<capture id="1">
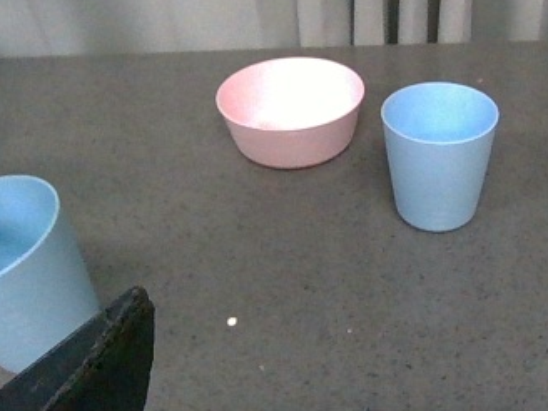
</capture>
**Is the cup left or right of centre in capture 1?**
Right

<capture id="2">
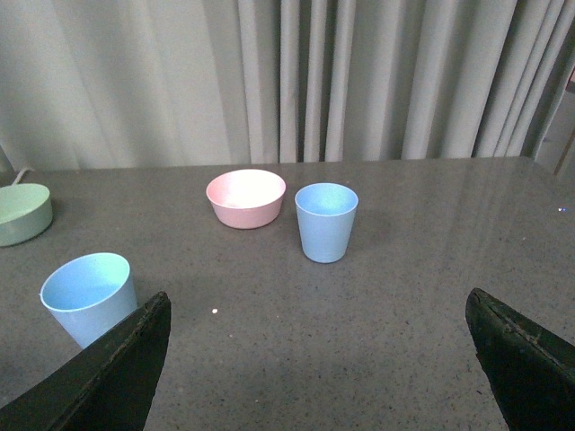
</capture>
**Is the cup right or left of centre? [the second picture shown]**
Left

